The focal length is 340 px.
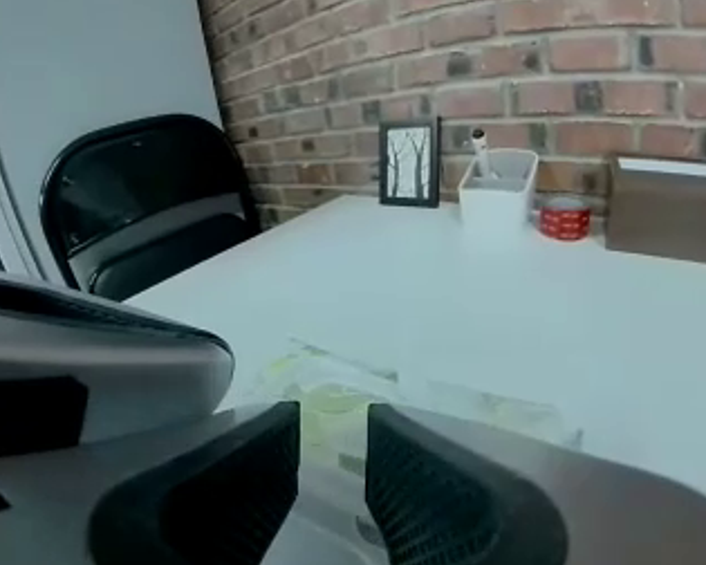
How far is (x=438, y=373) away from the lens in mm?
248

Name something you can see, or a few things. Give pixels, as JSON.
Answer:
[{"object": "pack", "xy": [319, 420]}]

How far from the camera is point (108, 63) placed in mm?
484

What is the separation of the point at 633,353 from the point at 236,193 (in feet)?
2.561

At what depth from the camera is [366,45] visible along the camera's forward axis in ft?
1.684

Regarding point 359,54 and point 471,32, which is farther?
point 359,54

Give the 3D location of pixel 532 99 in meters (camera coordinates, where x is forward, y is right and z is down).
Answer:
(0.415, 0.263, -0.257)

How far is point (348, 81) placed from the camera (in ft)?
1.872

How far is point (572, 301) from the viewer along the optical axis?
286 mm

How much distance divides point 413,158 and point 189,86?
1.752ft

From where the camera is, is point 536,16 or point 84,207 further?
point 84,207

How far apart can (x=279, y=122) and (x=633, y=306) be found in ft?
2.444

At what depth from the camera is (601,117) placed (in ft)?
1.222

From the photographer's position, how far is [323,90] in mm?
610

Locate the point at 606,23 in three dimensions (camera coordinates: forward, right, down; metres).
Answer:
(0.305, 0.334, -0.322)

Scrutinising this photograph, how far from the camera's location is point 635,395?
0.621 feet

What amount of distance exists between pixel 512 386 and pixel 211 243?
67.3 centimetres

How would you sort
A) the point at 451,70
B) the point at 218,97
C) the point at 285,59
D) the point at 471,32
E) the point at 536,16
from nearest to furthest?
the point at 536,16 → the point at 471,32 → the point at 451,70 → the point at 285,59 → the point at 218,97
